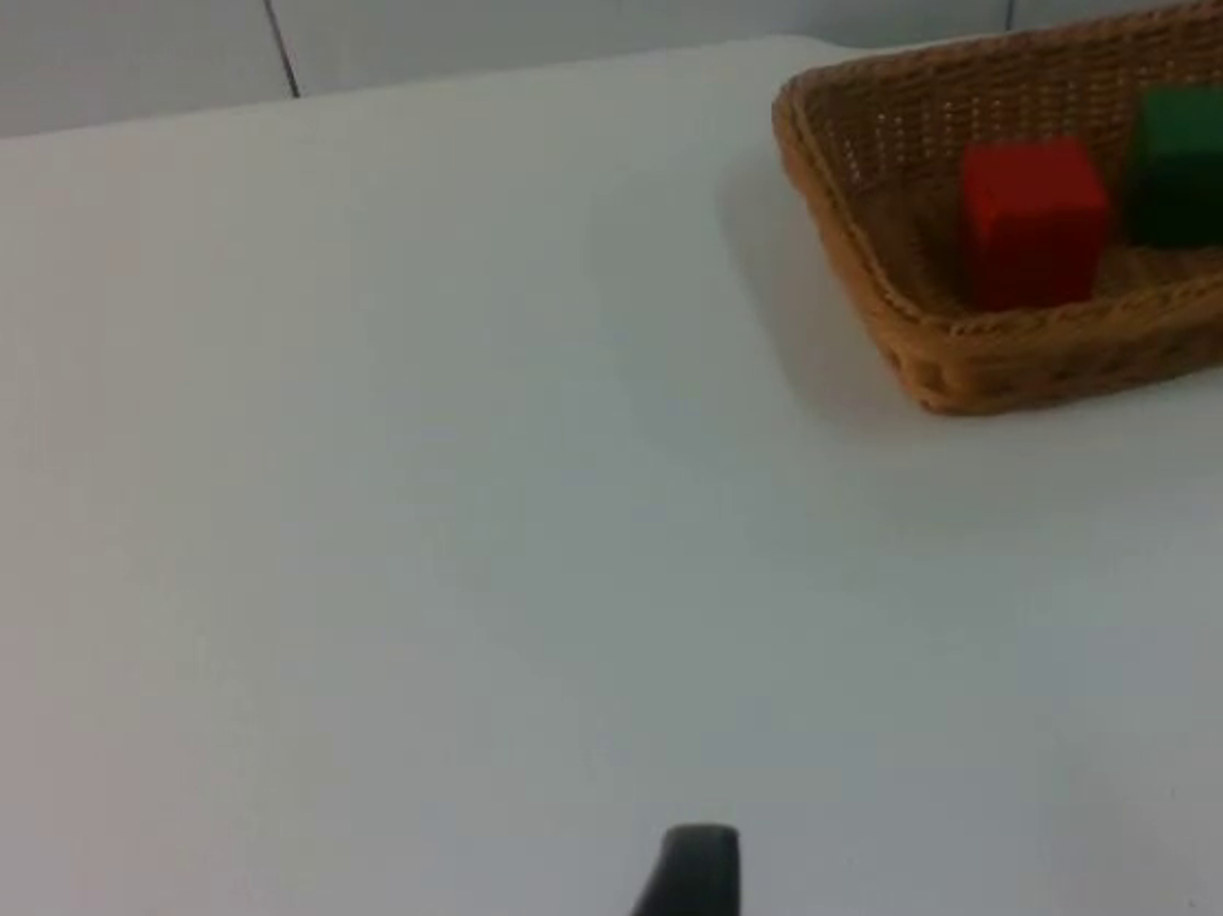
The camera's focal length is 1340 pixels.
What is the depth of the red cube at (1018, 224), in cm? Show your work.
Real span ≈ 5.8 cm
Edges: (962, 229), (1110, 218)
Apparent span = √((1110 − 962)² + (229 − 218)²) = 148 px
Depth = focal length × real span / apparent span = 1340 × 5.8 / 148 = 52.5 cm
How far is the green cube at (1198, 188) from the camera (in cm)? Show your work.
Real span ≈ 6.8 cm
Edges: (1198, 86), (1198, 246)
Apparent span = 246 − 86 = 160 px
Depth = focal length × real span / apparent span = 1340 × 6.8 / 160 = 57.0 cm
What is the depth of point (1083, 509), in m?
0.518
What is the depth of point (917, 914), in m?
0.415
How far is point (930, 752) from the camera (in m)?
0.452
